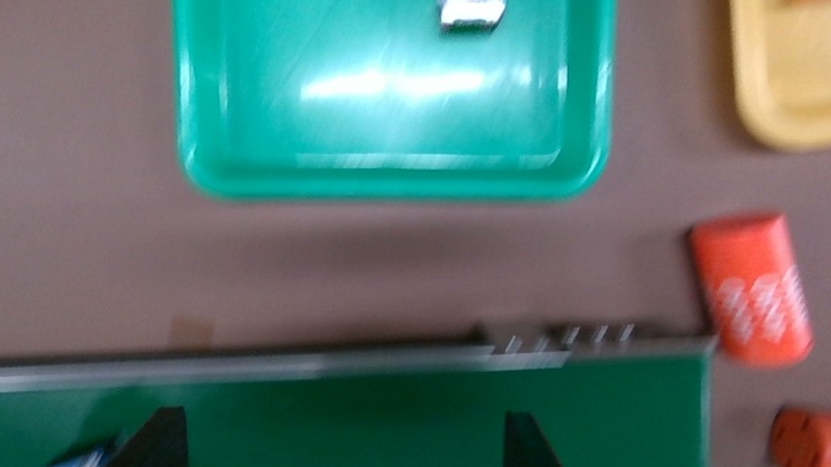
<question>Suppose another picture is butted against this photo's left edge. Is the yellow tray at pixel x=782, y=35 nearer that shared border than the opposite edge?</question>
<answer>no</answer>
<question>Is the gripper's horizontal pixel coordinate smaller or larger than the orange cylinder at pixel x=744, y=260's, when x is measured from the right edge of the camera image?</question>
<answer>larger</answer>
